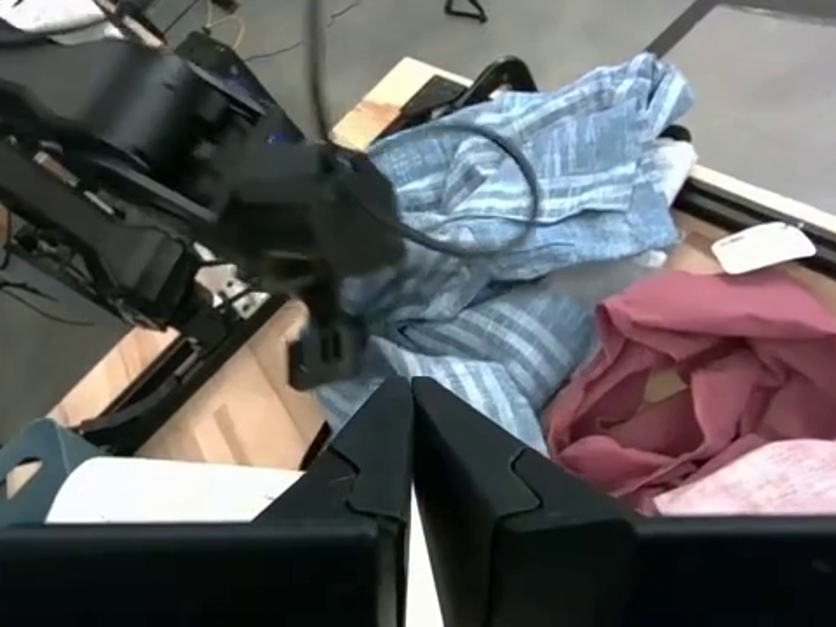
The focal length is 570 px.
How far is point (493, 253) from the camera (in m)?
0.397
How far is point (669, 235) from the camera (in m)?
0.390
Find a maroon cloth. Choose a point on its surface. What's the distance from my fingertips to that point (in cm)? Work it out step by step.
Where the fingertips would meet: at (421, 409), depth: about 10.9 cm
Maroon cloth: at (701, 366), depth: about 34.3 cm
Forward = object depth - fingertip depth = 34.3 - 10.9 = 23.4 cm
Right of the fingertips: about 19.3 cm
Down from the fingertips: about 1.4 cm
Total distance = sqrt(forward^2 + right^2 + down^2) = sqrt(23.4^2 + 19.3^2 + 1.4^2) = 30.4 cm
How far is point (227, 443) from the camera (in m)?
0.562
